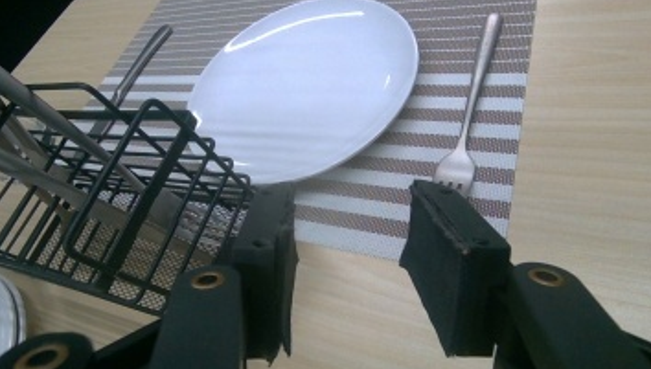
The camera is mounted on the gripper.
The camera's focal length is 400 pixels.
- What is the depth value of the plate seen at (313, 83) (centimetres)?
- Roughly 33.3 cm from the viewpoint.
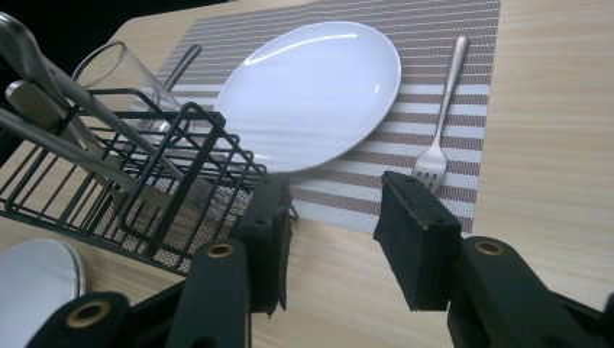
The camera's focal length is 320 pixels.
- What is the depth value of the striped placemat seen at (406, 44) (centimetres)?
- Roughly 32.6 cm from the viewpoint.
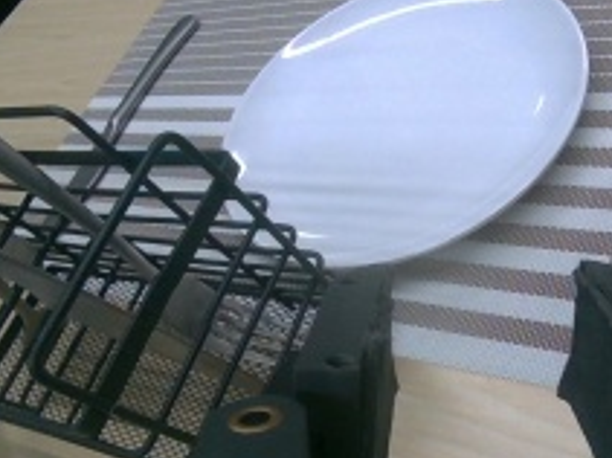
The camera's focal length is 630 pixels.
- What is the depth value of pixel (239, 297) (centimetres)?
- Roughly 29.0 cm from the viewpoint.
